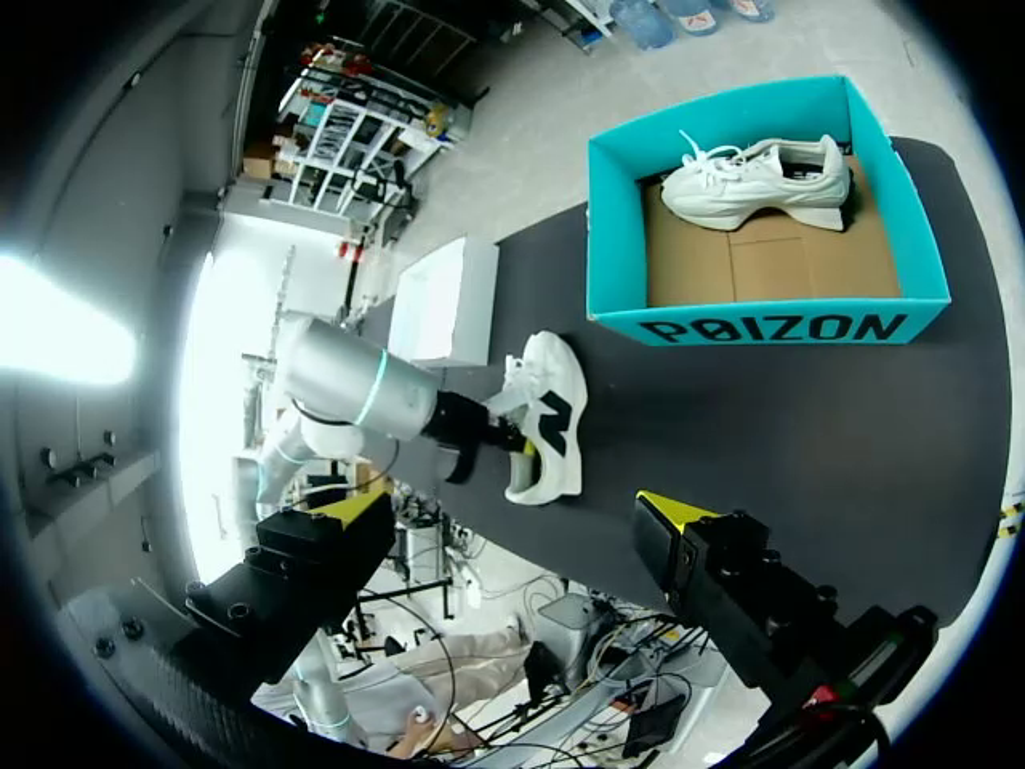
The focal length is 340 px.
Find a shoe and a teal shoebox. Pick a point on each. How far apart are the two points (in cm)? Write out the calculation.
Shoe: pixel (542, 399), depth: about 53.3 cm
Teal shoebox: pixel (625, 284), depth: about 42.8 cm
Gap in the image plane: about 19.2 cm
Depth gap = 53.3 - 42.8 = 10.5 cm
Distance = sqrt(gap in the image plane^2 + depth gap^2) = sqrt(19.2^2 + 10.5^2) = 21.9 cm
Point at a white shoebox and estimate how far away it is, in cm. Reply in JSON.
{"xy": [446, 292], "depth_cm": 92.9}
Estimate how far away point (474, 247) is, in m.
0.730
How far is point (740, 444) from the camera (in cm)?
36.0
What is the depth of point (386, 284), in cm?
359.6
